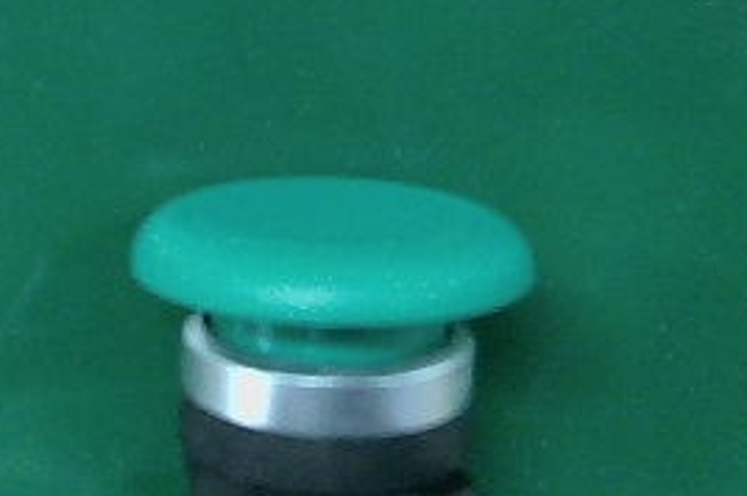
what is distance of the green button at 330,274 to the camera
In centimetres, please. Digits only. 12.0
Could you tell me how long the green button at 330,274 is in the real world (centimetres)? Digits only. 3.9
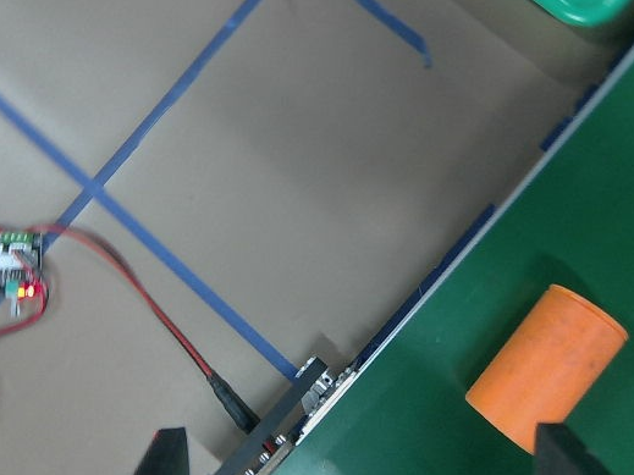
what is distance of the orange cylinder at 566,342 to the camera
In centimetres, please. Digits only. 30.0
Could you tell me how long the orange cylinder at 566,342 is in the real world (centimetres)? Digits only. 8.2
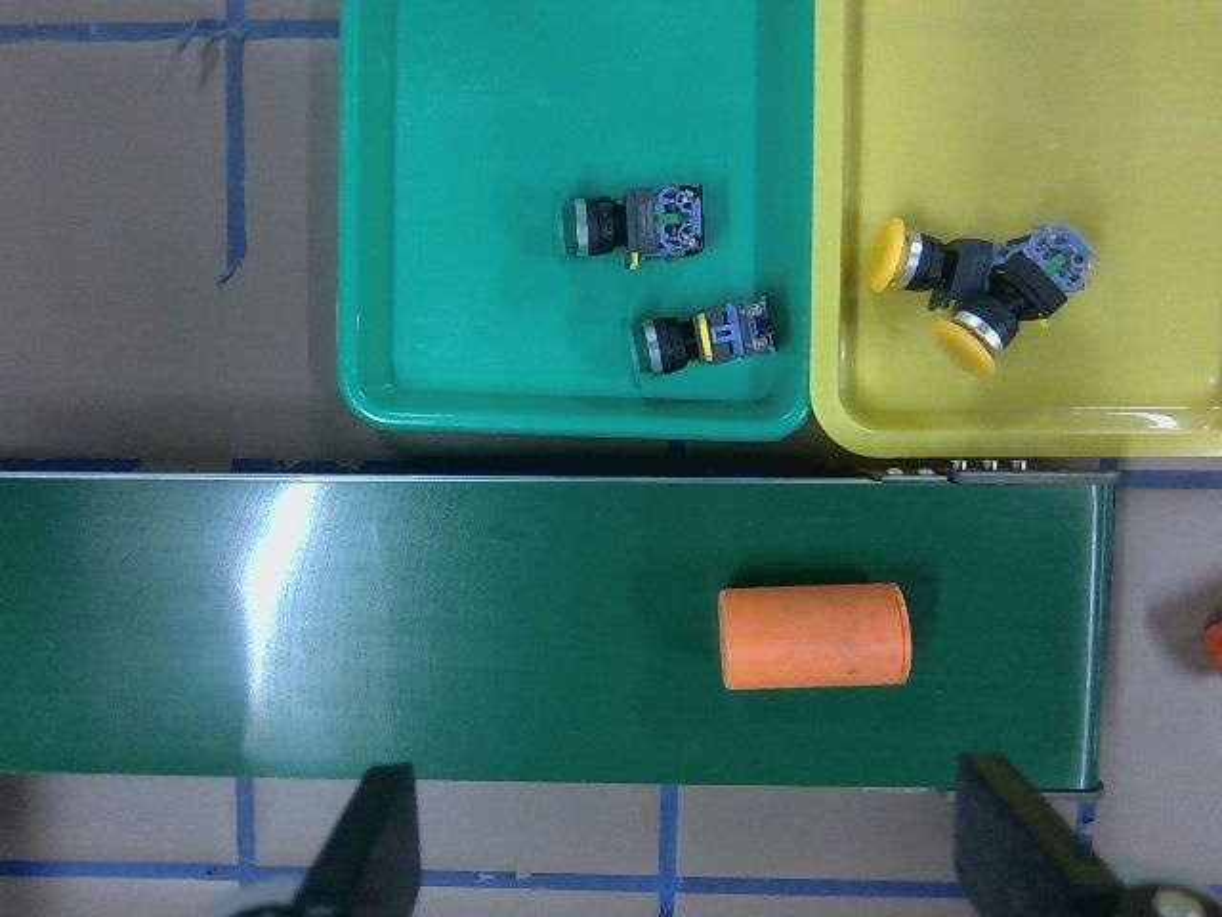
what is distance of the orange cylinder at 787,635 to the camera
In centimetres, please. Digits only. 40.2
